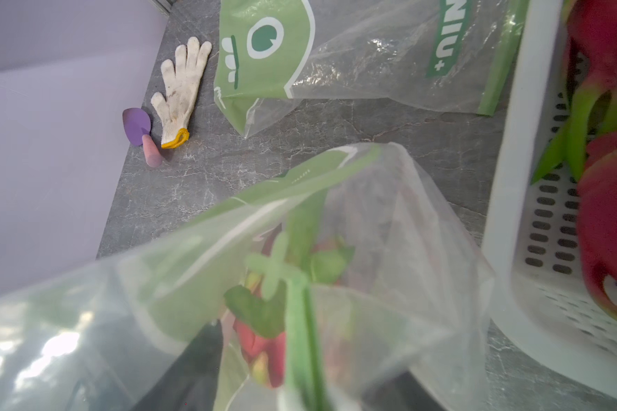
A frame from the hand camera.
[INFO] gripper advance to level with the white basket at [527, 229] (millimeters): 104
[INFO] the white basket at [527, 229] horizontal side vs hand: right
